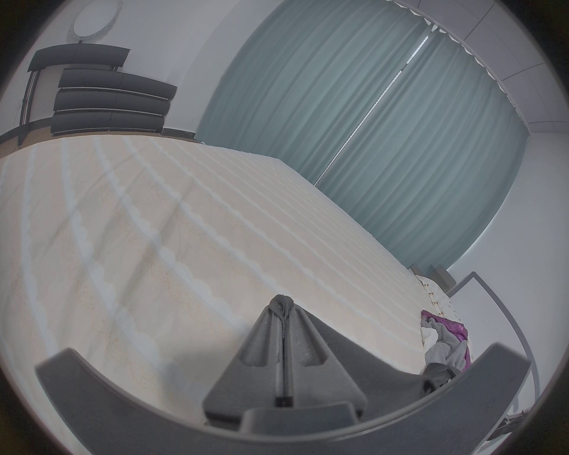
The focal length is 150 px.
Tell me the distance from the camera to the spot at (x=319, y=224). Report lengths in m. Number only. 0.512
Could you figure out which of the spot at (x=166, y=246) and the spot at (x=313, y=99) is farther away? spot at (x=313, y=99)
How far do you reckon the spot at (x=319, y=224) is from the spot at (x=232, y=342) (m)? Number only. 0.440
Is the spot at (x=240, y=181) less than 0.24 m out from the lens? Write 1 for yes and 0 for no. 0
